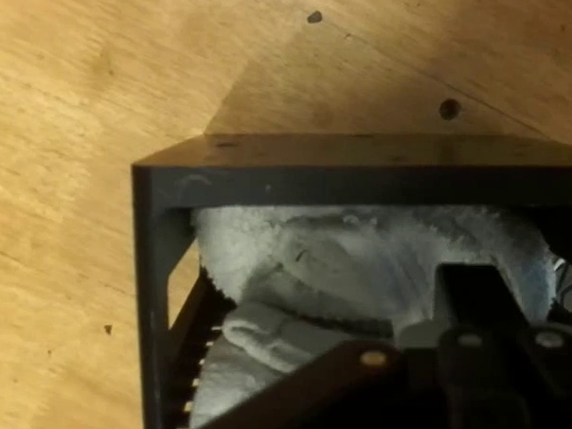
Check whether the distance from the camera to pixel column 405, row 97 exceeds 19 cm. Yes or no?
yes
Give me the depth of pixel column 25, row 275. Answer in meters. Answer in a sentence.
In this image, the depth of pixel column 25, row 275 is roughly 0.313 m.
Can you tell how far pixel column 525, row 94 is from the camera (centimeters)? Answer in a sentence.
In this image, the depth of pixel column 525, row 94 is roughly 29.6 cm.
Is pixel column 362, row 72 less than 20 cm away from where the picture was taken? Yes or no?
no
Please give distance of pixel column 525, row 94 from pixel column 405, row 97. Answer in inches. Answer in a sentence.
Between pixel column 525, row 94 and pixel column 405, row 97, the distance is 2.1 in.
